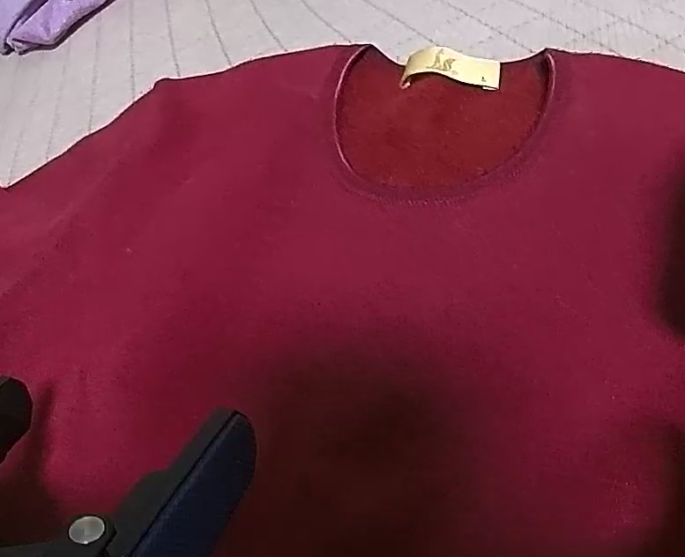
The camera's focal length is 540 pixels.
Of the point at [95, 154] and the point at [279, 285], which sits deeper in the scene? the point at [95, 154]
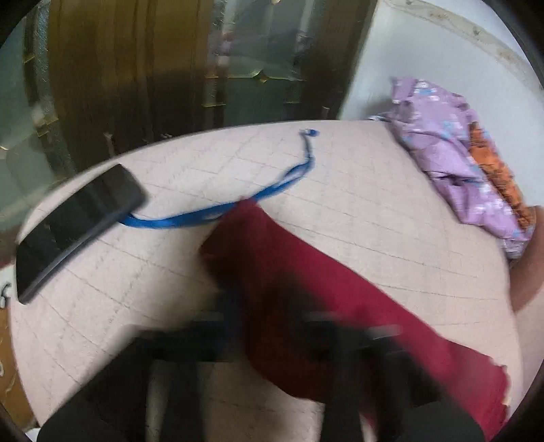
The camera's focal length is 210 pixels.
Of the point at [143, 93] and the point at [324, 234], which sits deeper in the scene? the point at [143, 93]
